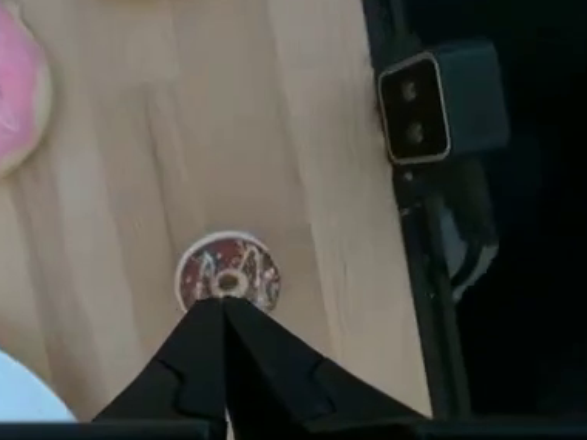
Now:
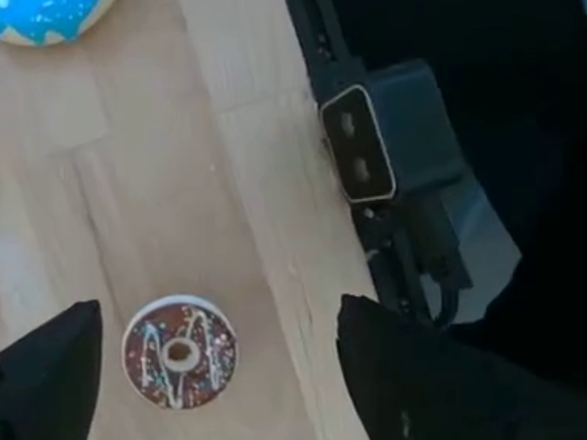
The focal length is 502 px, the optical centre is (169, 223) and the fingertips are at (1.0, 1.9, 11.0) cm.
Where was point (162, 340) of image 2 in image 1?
[217, 269]
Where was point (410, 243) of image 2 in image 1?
[444, 202]
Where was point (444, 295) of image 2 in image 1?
[467, 252]
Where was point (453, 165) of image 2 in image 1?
[500, 135]
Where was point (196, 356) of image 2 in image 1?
[244, 287]
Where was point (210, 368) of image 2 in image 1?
[257, 297]
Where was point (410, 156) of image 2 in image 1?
[464, 123]
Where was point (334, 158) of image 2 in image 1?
[385, 122]
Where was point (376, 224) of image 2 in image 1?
[412, 186]
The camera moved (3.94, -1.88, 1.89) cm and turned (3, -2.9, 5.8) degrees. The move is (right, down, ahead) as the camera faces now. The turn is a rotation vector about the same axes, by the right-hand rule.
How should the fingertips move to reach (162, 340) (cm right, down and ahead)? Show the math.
Match in image 1: (217, 269)
Lens distortion: small
Corrected for the turn = (217, 269) rotated by (-3, 2.9, -5.8) degrees = (249, 290)
Parallax in x = 249 - 162 = 87 px
Pixels from centre = 249 - 169 = 80 px
Depth = (focal length * move right - pixels from centre * move ahead) / parallax = (502 * 3.94 - 80 * 1.89) / 87 = (1977.88 - 151.2) / 87 = 1826.68 / 87 = 21.0 cm
Right of the camera = (x - centre x) * depth / focal length = (162 - 169) * 21.0 / 502 = -0.3 cm
Down from the camera = (y - centre y) * depth / focal length = (340 - 223) * 21.0 / 502 = 4.9 cm
Offset = (right, down, depth) - fingertips = (-0.3, 4.9, 21.0) - (1.0, 1.9, 11.0) = (-1.3, 3.0, 10.0) cm
Between the fingers? no
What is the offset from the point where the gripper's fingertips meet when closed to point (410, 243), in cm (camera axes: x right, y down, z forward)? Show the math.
Match in image 1: (444, 202)
Lens distortion: small
Corrected for the turn = (444, 202) rotated by (-3, 2.9, -5.8) degrees = (475, 198)
Parallax in x = 475 - 410 = 65 px
Pixels from centre = 475 - 169 = 306 px
Depth = (focal length * move right - pixels from centre * move ahead) / parallax = (502 * 3.94 - 306 * 1.89) / 65 = (1977.88 - 578.34) / 65 = 1399.54 / 65 = 21.5 cm
Right of the camera = (x - centre x) * depth / focal length = (410 - 169) * 21.5 / 502 = 10.3 cm
Down from the camera = (y - centre y) * depth / focal length = (243 - 223) * 21.5 / 502 = 0.9 cm
Offset = (right, down, depth) - fingertips = (10.3, 0.9, 21.5) - (1.0, 1.9, 11.0) = (9.3, -1.0, 10.5) cm
Between the fingers? no
